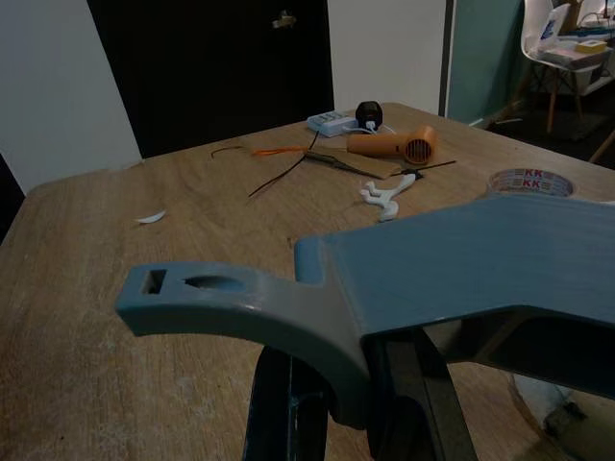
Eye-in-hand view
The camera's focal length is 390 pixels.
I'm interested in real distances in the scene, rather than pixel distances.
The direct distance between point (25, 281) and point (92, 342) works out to 14.9 cm.
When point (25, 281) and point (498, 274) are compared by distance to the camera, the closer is point (498, 274).
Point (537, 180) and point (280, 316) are 39.8 cm apart.
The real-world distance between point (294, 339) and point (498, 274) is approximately 4.5 cm.
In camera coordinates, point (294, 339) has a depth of 6.5 cm.
